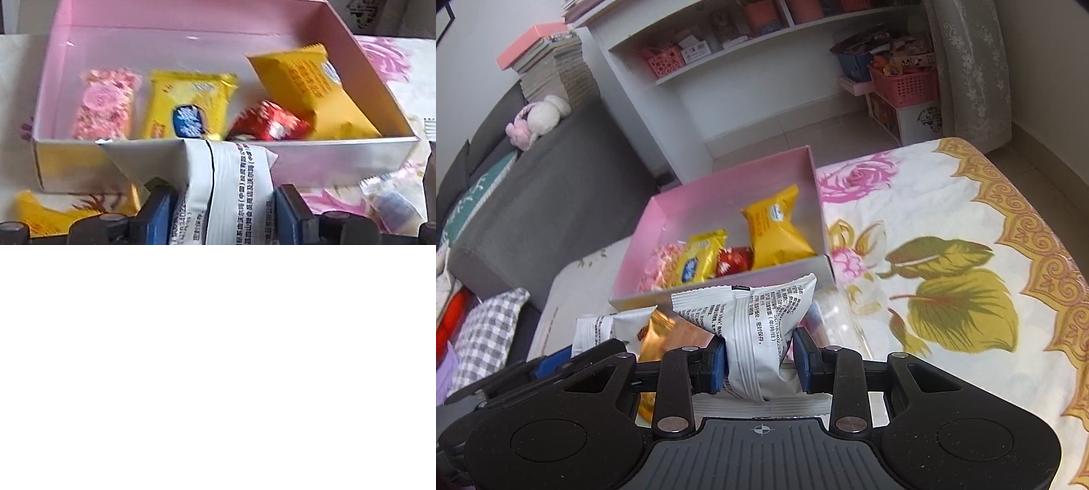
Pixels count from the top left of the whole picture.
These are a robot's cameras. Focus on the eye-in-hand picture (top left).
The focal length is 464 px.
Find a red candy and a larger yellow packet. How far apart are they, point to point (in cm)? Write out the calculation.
Red candy: at (270, 120), depth ≈ 29.9 cm
Larger yellow packet: at (311, 93), depth ≈ 32.5 cm
Gap in the image plane ≈ 3.6 cm
Depth gap = 32.5 - 29.9 = 2.6 cm
Total distance = √(gap in the image plane² + depth gap²) = √(3.6² + 2.6²) = 4.4 cm
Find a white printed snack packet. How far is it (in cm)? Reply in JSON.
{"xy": [220, 214], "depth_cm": 14.2}
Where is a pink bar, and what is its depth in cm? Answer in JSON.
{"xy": [106, 102], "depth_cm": 30.1}
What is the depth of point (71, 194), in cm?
27.0
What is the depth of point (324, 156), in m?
0.291
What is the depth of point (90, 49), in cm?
38.8
